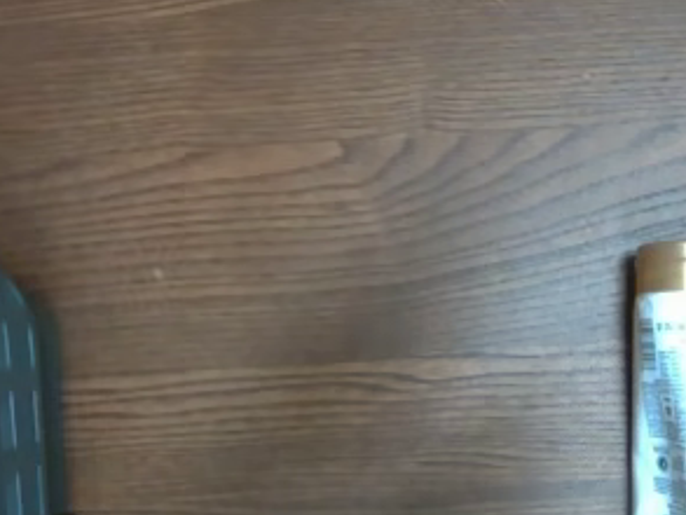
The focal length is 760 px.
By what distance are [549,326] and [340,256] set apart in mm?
120

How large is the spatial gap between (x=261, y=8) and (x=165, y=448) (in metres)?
0.252

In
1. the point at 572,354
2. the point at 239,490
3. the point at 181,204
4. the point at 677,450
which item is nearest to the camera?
the point at 677,450

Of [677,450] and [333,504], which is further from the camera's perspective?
[333,504]

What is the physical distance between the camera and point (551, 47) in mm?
419

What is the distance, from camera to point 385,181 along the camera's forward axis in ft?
1.404

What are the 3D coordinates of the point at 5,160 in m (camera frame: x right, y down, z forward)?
(-0.186, -0.054, 0.474)

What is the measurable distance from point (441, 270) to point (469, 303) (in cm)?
2.4

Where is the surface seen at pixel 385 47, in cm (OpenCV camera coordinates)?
(2.5, -11.8, 43.8)

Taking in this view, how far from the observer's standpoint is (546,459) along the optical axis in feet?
1.279

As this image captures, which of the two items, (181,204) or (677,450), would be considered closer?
(677,450)

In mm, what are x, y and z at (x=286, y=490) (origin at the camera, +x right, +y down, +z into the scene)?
(-29, 125, 416)

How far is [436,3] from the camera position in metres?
0.436

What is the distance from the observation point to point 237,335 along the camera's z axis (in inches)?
17.04

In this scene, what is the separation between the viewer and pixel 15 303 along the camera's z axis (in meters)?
0.405

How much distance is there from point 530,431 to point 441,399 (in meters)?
0.051

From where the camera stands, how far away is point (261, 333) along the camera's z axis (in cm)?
43.0

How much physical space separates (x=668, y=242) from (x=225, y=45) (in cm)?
27.0

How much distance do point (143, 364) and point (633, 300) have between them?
0.270m

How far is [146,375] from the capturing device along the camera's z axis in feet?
1.445

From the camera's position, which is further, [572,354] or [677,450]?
[572,354]

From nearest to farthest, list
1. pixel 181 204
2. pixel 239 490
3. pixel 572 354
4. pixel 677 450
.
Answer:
pixel 677 450, pixel 572 354, pixel 239 490, pixel 181 204

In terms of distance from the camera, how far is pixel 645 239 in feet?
1.296
